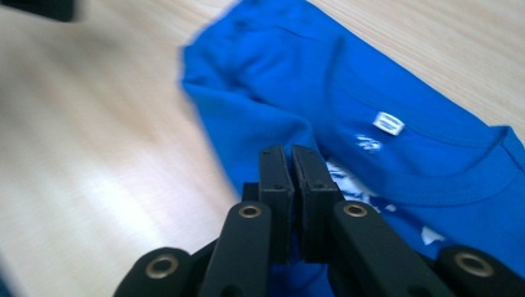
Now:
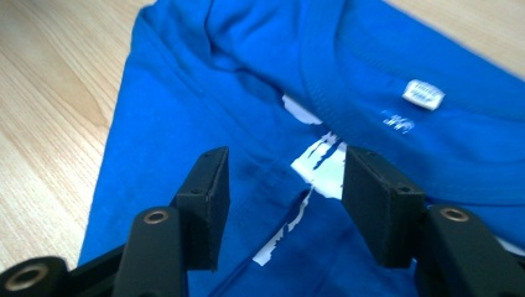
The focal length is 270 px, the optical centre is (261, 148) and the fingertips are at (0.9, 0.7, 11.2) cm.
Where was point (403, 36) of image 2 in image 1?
[379, 74]
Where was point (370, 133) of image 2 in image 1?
[347, 151]
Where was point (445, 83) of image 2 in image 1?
[407, 114]
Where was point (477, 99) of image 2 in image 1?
[430, 127]
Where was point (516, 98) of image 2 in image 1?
[459, 126]
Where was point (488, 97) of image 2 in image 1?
[438, 125]
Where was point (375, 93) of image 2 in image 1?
[353, 121]
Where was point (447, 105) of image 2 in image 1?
[407, 132]
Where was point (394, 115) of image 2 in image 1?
[366, 138]
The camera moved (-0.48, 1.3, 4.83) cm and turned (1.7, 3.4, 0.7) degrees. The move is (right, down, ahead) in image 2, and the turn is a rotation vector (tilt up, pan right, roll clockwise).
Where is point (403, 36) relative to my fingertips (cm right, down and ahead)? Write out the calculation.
Match in image 1: (379, 74)
Lens distortion: small
Without the rotation = (379, 74) rotated by (-1.7, -3.4, -0.7) degrees = (359, 83)
Disparity in y = 83 - 36 = 47 px
Pixels from centre = 83 - 148 = -65 px
Depth = (focal length * move down - pixels from centre * move ahead) / disparity = (270 * 1.3 - (-65) * 4.83) / 47 = (351 - (-313.95)) / 47 = 664.95 / 47 = 14.1 cm
Right of the camera = (x - centre x) * depth / focal length = (403 - 261) * 14.1 / 270 = 7.4 cm
Down from the camera = (y - centre y) * depth / focal length = (36 - 148) * 14.1 / 270 = -5.8 cm
Offset = (right, down, depth) - fingertips = (7.4, -5.8, 14.1) - (0.9, 0.7, 11.2) = (6.5, -6.5, 2.9) cm
Between the fingers? no
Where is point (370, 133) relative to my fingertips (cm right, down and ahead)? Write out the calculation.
Match in image 1: (347, 151)
Lens distortion: small
Without the rotation = (347, 151) rotated by (-1.7, -3.4, -0.7) degrees = (330, 158)
Disparity in x = 330 - 370 = -40 px
Pixels from centre = 330 - 261 = 69 px
Depth = (focal length * move right - pixels from centre * move ahead) / disparity = (270 * (-0.48) - 69 * 4.83) / (-40) = (-129.6 - 333.27) / (-40) = -462.87 / (-40) = 11.6 cm
Right of the camera = (x - centre x) * depth / focal length = (370 - 261) * 11.6 / 270 = 4.7 cm
Down from the camera = (y - centre y) * depth / focal length = (133 - 148) * 11.6 / 270 = -0.6 cm
Offset = (right, down, depth) - fingertips = (4.7, -0.6, 11.6) - (0.9, 0.7, 11.2) = (3.8, -1.3, 0.4) cm
Between the fingers? maybe
